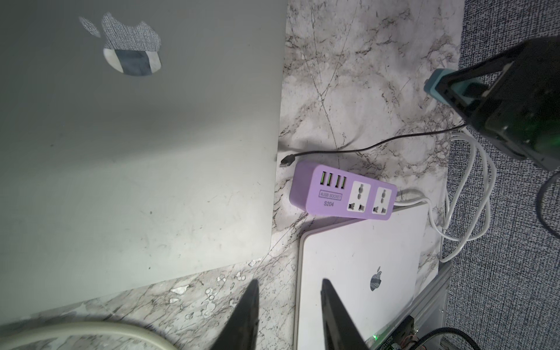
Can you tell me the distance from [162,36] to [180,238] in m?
0.129

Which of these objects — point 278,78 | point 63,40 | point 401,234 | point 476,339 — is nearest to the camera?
point 63,40

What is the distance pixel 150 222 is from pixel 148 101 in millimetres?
76

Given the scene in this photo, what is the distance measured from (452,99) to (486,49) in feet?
1.043

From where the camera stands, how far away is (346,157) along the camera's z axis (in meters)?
0.246

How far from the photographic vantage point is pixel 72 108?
10.7 centimetres

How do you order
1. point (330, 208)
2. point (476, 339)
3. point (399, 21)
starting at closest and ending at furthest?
point (330, 208)
point (399, 21)
point (476, 339)

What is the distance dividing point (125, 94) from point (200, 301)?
0.165 meters

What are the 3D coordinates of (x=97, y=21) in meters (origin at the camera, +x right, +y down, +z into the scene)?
(-0.101, -0.079, 0.106)

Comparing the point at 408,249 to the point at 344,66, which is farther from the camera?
the point at 408,249

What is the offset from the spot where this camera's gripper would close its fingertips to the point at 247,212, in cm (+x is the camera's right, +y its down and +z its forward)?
(-3.3, -2.1, 7.9)

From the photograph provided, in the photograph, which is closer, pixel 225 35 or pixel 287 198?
pixel 225 35

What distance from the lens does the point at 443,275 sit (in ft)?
1.680

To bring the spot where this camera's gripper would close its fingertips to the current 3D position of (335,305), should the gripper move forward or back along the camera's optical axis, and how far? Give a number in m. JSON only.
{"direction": "back", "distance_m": 0.020}

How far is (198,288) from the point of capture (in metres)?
0.175

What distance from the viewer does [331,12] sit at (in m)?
0.194

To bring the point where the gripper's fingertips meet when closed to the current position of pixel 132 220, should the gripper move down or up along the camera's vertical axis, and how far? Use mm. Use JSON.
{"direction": "up", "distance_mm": 23}

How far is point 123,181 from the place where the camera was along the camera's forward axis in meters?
0.124

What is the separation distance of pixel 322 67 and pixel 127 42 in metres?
0.161

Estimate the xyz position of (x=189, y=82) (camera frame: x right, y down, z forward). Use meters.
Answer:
(-0.065, -0.060, 0.133)

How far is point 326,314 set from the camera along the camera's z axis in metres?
0.077

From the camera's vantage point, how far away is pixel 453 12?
31.8 cm

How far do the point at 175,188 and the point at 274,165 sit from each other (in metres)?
0.081

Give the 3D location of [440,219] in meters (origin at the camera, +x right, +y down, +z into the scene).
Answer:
(0.351, 0.087, 0.442)

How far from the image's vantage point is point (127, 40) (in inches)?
4.47

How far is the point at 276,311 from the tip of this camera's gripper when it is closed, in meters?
0.167

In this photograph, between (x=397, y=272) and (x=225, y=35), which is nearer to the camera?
(x=225, y=35)
